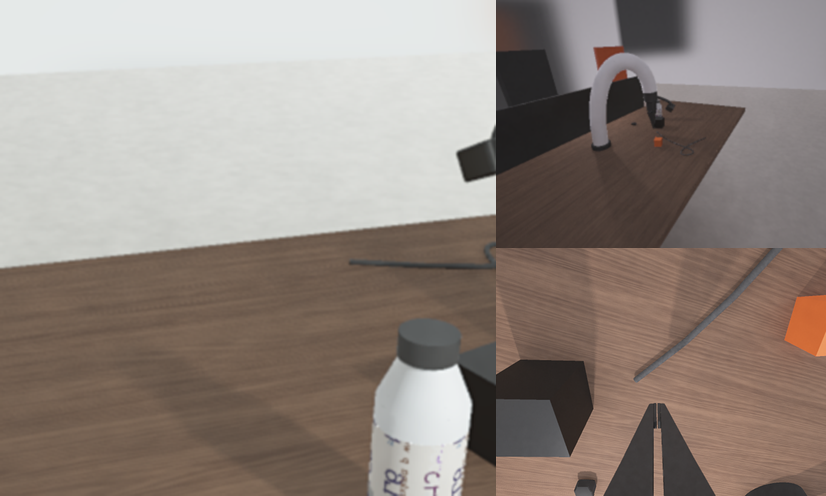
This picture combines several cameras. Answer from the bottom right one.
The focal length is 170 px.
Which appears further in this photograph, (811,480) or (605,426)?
(811,480)

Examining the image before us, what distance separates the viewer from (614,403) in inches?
6.61

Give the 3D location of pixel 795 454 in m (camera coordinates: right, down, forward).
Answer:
(0.163, 0.100, 0.210)

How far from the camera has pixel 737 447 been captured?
0.661 feet

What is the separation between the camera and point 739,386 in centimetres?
16.0

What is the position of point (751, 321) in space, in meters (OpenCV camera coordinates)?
(0.068, -0.038, 0.131)

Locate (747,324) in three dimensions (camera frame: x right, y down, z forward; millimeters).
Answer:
(66, -36, 132)

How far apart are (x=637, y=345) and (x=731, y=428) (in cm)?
13.3

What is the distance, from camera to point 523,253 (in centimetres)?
10.9

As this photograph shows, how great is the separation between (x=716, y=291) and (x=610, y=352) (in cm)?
9.2

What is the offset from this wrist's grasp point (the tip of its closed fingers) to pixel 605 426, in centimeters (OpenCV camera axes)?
(-5.5, 3.0, 4.9)

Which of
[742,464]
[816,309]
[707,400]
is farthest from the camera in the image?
[742,464]

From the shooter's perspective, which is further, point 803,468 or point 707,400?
point 803,468

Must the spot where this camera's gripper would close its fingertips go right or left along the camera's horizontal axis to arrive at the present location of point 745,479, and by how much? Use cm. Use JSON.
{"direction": "right", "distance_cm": 11.8}

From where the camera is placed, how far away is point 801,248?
0.109 metres

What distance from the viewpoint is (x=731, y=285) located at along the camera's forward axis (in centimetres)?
11.9

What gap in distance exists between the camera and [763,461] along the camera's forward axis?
0.707ft

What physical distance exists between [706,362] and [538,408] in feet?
0.405

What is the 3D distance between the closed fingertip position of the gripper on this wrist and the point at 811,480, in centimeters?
26.3

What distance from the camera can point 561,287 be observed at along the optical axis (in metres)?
0.118

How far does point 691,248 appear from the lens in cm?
10.8

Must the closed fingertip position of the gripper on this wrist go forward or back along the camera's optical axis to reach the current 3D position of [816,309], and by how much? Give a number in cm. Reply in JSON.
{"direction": "back", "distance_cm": 2.5}

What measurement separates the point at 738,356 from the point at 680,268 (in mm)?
82

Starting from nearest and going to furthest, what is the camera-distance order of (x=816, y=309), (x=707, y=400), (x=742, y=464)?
(x=816, y=309)
(x=707, y=400)
(x=742, y=464)

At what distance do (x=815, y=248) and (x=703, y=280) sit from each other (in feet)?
0.234

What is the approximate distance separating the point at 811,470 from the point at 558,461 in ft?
1.053

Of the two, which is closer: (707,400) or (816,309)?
(816,309)
